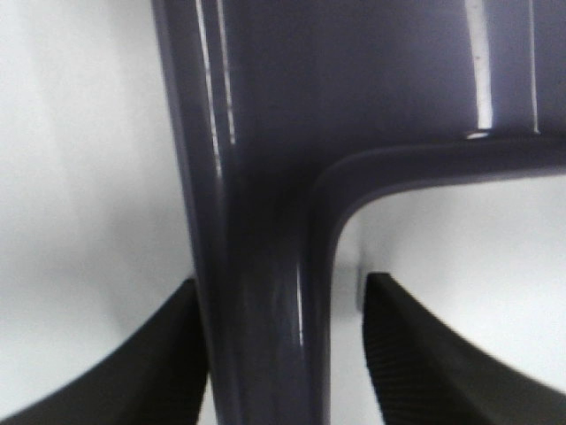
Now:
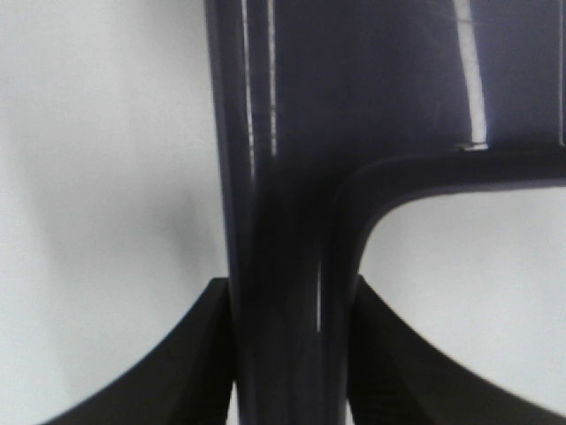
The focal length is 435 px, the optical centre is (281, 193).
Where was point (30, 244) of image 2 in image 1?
out of view
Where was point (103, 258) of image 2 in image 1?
[21, 261]
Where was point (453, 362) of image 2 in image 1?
on the gripper
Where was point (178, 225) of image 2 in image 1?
[116, 216]
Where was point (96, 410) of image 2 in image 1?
on the gripper
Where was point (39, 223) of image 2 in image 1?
out of view
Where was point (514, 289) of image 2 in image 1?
[536, 279]
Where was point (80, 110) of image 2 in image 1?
out of view
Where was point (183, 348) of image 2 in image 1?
on the gripper
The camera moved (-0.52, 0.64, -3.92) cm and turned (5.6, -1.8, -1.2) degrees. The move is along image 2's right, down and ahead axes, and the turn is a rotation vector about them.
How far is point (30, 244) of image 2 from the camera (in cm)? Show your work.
Same point in image 1: out of view, so can't triangulate
Depth by eye ≈ 16.9 cm
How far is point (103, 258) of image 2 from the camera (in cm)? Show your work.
Same point in image 1: (21, 261)
Lens distortion: small
Without the rotation = (21, 261) rotated by (-5.6, 1.8, 1.2) degrees = (33, 298)
Shift in x = 33 - 103 = -70 px
Pixels from centre = 33 - 281 = -248 px
Depth = (focal length · move right - pixels from centre · move ahead) / shift = (435 · (-0.52) - (-248) · (-3.92)) / (-70) = (-226.2 - 972.16) / (-70) = -1198.36 / (-70) = 17.1 cm
